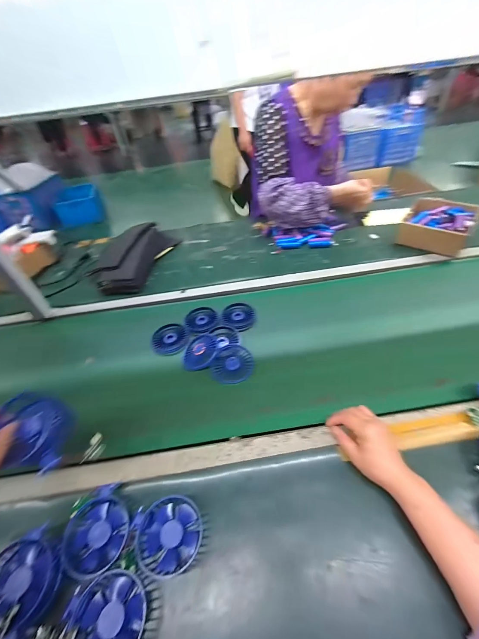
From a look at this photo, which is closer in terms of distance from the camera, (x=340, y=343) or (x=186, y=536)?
(x=186, y=536)

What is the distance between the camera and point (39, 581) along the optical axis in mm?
370

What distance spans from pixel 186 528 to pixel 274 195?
839 millimetres

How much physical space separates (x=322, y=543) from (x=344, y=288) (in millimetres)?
554

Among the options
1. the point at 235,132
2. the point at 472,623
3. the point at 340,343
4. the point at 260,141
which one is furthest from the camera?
the point at 235,132

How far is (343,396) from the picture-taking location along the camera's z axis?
69.0 centimetres

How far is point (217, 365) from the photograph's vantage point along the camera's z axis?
586mm

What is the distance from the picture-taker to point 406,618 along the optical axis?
0.321 m

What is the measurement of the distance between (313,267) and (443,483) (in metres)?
0.594

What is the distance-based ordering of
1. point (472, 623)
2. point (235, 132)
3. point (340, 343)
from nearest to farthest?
point (472, 623) < point (340, 343) < point (235, 132)

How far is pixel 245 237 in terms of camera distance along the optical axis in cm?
97.5

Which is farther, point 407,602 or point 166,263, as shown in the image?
point 166,263

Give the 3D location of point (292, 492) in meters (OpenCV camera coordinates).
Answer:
(0.085, 0.275, 0.430)

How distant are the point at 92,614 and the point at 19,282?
69.1 cm

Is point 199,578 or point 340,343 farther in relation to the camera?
point 340,343

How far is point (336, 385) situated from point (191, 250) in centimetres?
62.5

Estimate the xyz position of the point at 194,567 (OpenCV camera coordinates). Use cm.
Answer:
(-6.3, 34.7, 38.4)

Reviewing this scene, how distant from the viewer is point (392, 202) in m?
1.015

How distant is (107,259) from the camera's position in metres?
0.913

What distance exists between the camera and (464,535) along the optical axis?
0.330 metres

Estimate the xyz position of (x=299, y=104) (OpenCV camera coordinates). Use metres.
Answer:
(0.195, -0.693, 0.866)

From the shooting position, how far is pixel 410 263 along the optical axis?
2.598 ft

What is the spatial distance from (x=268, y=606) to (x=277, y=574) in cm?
3.5
